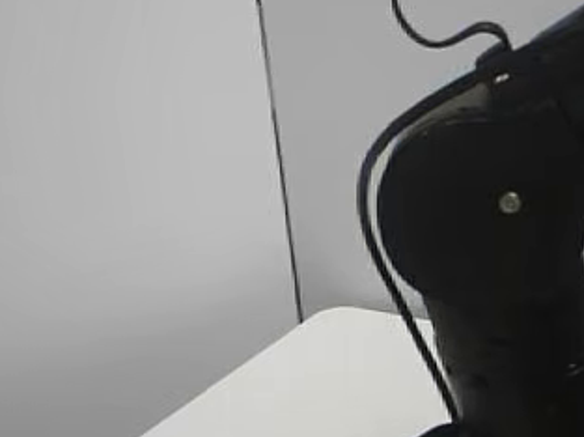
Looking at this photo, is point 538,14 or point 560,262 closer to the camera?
point 560,262

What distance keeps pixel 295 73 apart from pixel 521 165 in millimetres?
587

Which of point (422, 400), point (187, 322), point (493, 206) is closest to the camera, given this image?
point (493, 206)

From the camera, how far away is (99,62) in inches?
28.38

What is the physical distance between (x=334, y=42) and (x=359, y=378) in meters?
0.287

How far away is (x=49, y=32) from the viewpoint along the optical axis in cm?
68.6

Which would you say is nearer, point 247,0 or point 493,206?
point 493,206

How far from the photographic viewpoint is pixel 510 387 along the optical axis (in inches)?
11.03

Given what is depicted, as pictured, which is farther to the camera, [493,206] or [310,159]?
[310,159]

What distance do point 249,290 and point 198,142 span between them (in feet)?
0.507

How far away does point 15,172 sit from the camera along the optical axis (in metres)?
0.679

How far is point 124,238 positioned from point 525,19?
36.0 centimetres

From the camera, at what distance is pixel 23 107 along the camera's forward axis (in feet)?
2.220

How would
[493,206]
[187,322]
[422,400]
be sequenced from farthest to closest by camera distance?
[187,322], [422,400], [493,206]

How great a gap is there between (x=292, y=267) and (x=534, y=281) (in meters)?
0.652

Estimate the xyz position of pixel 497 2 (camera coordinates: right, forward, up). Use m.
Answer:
(0.156, 0.707, 0.164)

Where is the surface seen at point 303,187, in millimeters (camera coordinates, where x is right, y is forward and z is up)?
(11, 862, 29)

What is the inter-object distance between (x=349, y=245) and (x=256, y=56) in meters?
0.192

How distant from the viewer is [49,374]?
72.3cm

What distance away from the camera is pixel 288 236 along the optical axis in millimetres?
900

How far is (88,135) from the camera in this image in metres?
0.722

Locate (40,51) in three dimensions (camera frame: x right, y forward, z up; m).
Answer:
(-0.181, 0.682, 0.120)

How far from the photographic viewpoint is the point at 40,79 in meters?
0.684
